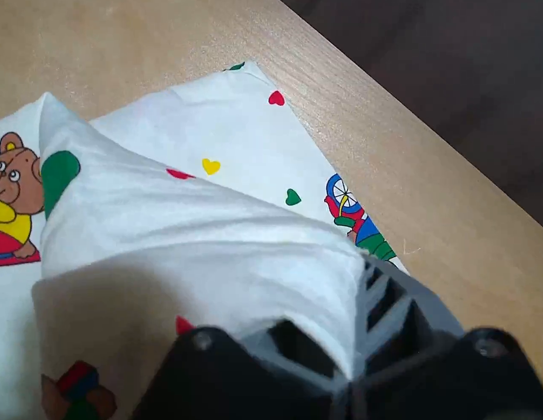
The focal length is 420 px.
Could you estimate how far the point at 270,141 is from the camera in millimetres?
234

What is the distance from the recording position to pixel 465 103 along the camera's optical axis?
32.30 inches

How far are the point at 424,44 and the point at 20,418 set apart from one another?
0.836 metres

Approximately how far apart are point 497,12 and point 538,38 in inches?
3.61

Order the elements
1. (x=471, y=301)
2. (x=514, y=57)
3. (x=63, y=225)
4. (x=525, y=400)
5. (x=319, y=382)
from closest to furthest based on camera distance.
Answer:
(x=525, y=400), (x=319, y=382), (x=63, y=225), (x=471, y=301), (x=514, y=57)

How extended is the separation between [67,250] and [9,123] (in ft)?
0.233

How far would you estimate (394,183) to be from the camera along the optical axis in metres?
0.279

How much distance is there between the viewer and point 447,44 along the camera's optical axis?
739 millimetres

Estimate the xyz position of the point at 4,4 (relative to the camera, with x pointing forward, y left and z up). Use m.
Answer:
(0.213, 0.150, 0.107)

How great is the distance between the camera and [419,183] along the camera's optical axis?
28.8cm

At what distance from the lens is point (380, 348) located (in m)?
0.093

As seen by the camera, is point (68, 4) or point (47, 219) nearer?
point (47, 219)

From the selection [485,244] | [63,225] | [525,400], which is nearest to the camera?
[525,400]

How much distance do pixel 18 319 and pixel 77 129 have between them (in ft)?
0.254

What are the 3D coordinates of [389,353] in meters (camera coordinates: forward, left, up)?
(0.093, -0.025, -0.033)

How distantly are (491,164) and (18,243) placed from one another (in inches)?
38.17

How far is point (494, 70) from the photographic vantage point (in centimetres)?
72.8

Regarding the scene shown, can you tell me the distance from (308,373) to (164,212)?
8.9cm

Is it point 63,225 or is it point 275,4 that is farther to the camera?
point 275,4

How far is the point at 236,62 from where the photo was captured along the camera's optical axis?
261 mm

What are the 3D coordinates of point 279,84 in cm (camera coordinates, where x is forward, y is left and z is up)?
(26.9, -0.3, 8.1)

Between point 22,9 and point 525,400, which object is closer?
point 525,400

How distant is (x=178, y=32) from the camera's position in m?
0.253
